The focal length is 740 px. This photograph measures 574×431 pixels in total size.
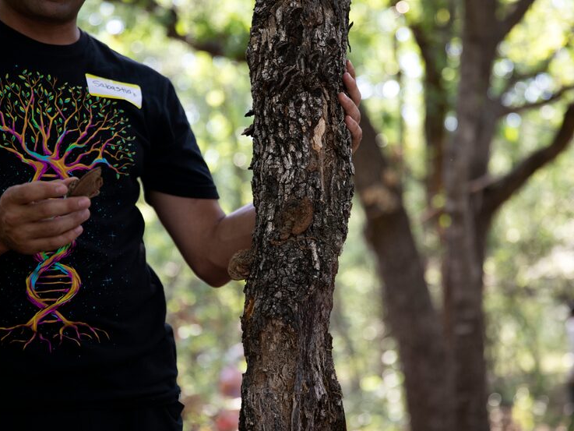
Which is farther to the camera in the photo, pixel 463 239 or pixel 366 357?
pixel 366 357

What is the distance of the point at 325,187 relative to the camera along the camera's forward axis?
1.67 metres

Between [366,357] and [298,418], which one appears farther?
[366,357]

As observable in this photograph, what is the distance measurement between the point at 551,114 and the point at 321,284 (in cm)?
1245

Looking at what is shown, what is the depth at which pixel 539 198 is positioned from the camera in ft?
50.0

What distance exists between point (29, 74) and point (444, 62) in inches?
311

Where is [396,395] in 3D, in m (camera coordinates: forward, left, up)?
(12.07, -1.80, -2.94)

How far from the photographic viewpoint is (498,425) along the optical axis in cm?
1248

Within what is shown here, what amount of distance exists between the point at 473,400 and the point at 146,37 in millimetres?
4672

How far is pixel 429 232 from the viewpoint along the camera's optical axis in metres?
12.2

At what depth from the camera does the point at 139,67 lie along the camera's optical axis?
6.71 feet

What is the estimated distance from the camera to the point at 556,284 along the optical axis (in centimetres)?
1480

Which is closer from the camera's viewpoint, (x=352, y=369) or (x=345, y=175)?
(x=345, y=175)

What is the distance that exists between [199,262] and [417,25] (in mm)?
7346

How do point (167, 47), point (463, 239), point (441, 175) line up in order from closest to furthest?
1. point (463, 239)
2. point (441, 175)
3. point (167, 47)

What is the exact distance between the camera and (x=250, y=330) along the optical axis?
5.42 ft

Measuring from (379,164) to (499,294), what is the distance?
914 centimetres

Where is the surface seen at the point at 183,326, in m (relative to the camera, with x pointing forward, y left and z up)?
(8.58, 1.20, -1.28)

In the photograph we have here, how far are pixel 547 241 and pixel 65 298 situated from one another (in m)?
13.8

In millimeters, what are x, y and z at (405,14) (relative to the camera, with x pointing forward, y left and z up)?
(8479, -1361, 2310)

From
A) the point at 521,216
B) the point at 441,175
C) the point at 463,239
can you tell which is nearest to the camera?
the point at 463,239

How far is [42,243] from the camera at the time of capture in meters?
1.50

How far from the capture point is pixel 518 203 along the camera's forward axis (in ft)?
51.6
